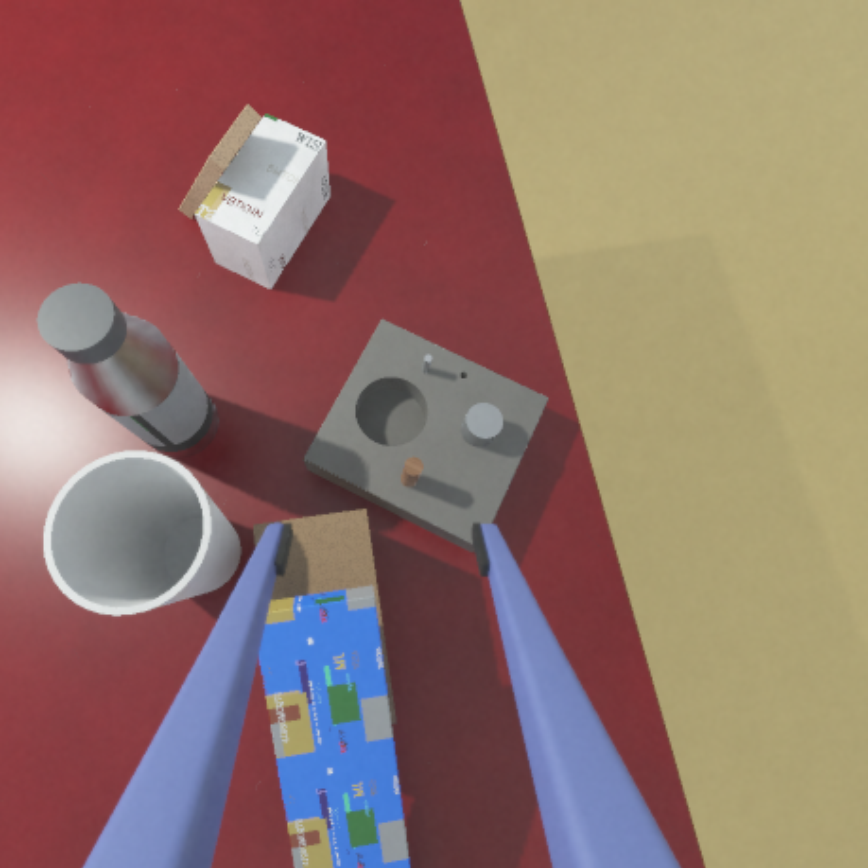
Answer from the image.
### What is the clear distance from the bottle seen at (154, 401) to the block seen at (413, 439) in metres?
0.06 meters

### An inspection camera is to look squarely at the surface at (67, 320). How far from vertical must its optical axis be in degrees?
0 deg

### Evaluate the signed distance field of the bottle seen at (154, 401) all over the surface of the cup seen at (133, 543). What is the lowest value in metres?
0.03 meters

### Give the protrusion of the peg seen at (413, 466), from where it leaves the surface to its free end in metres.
0.03 meters

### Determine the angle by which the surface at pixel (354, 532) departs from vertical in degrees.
90 deg

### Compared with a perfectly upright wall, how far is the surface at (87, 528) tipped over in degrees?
5 deg

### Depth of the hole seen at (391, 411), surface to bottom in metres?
0.02 meters

